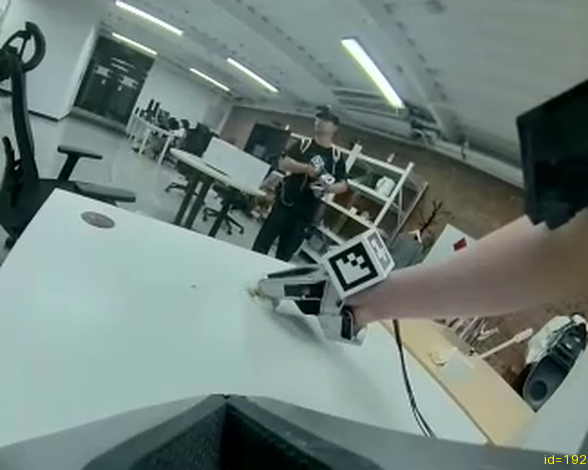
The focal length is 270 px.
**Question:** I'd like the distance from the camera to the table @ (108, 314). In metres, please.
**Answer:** 0.22 m

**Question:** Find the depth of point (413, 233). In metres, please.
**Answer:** 3.55 m

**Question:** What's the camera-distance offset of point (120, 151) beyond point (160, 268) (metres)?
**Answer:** 4.28 m

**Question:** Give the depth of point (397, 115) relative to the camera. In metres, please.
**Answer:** 4.08 m

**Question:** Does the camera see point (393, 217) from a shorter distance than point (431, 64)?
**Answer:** no

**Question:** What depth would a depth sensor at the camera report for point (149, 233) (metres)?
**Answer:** 0.44 m

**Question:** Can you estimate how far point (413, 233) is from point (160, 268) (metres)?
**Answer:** 3.62 m

